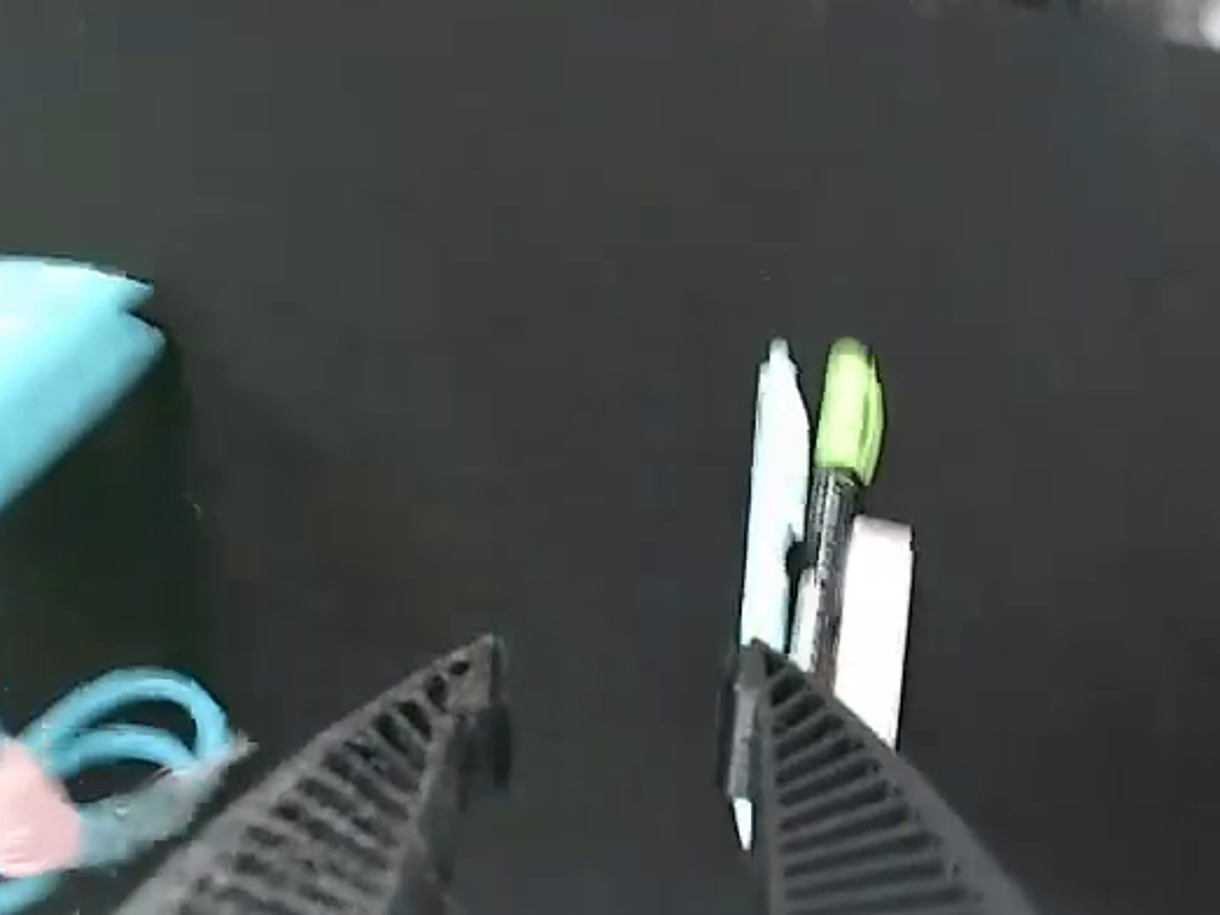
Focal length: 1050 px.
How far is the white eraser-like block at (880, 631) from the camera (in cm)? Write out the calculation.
Real size: about 1.7 cm
Edge pixels: (841, 628), (906, 633)
Size in pixels = sqrt((906 - 841)^2 + (633 - 628)^2) = 65 px
Depth = focal length * real size / size in pixels = 1050 * 1.7 / 65 = 27.5 cm
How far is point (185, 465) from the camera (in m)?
0.293
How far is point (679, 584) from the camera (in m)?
0.281
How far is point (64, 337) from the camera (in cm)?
26.4
